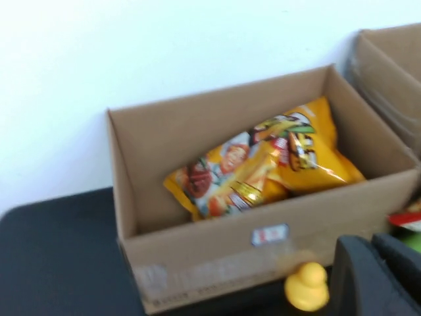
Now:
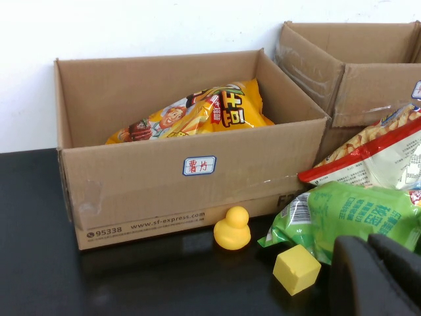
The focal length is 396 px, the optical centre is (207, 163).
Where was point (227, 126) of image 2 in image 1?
[297, 170]
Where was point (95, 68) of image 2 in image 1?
[148, 110]
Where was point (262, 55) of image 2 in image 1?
[334, 73]
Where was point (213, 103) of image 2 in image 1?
[279, 147]
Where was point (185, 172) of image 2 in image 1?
[254, 242]
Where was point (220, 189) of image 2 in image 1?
[292, 250]
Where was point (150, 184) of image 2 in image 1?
[216, 257]
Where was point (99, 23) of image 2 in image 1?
[148, 63]
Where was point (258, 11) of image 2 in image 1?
[327, 24]
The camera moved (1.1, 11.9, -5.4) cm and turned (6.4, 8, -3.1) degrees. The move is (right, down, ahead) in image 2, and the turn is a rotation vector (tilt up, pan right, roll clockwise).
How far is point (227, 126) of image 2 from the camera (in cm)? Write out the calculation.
Match in image 1: (297, 170)
Lens distortion: small
Corrected for the turn = (297, 170) rotated by (-6.4, -8, 3.1) degrees = (239, 217)
Shift in y = 217 - 126 = 91 px
Pixels from centre = 217 - 163 = 54 px
Depth = (focal length * move down - pixels from centre * move ahead) / shift = (396 * 11.9 - 54 * (-5.4)) / 91 = (4712.4 - (-291.6)) / 91 = 5004 / 91 = 55.0 cm
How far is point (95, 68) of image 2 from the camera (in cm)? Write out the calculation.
Match in image 1: (148, 110)
Lens distortion: small
Corrected for the turn = (148, 110) rotated by (-6.4, -8, 3.1) degrees = (93, 149)
Shift in y = 149 - 68 = 81 px
Pixels from centre = 149 - 163 = -14 px
Depth = (focal length * move down - pixels from centre * move ahead) / shift = (396 * 11.9 - (-14) * (-5.4)) / 81 = (4712.4 - 75.6) / 81 = 4636.8 / 81 = 57.2 cm
